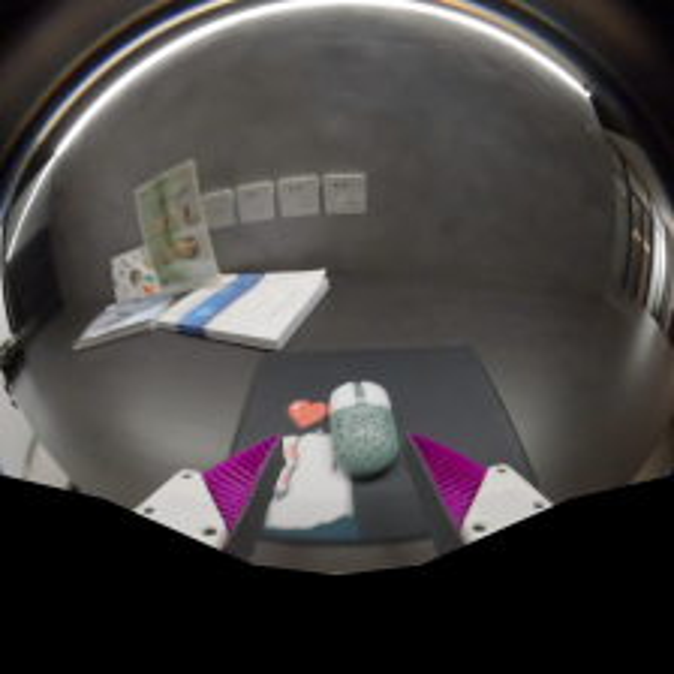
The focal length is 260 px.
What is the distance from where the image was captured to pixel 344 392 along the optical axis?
257mm

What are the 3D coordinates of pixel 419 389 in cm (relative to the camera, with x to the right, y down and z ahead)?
(9.6, 6.2, 29.3)

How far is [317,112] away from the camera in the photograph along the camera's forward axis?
410mm

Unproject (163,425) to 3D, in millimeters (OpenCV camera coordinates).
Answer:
(-209, 108, 252)

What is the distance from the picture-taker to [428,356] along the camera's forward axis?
0.34m

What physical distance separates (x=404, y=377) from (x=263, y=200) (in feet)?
1.59

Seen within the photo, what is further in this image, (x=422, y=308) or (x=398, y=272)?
(x=398, y=272)

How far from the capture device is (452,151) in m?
0.43

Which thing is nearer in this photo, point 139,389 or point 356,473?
point 356,473

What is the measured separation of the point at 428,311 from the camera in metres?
0.45

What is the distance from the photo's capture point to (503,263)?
21.97 inches

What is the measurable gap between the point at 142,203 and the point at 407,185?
2.103ft

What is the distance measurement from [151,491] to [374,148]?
0.68m

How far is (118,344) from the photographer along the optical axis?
413 millimetres

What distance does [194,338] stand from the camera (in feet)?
1.36

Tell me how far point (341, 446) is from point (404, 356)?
177 mm

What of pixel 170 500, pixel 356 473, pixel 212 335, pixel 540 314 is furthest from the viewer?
pixel 540 314

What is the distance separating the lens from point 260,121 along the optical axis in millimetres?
420

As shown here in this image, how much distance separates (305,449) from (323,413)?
47mm

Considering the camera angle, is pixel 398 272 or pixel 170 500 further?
pixel 398 272

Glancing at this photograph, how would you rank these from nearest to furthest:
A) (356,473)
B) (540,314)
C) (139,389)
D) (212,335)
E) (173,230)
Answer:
(356,473)
(139,389)
(212,335)
(540,314)
(173,230)

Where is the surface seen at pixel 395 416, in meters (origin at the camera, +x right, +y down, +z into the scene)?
(0.061, 0.084, 0.261)

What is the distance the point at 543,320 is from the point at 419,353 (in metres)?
0.32
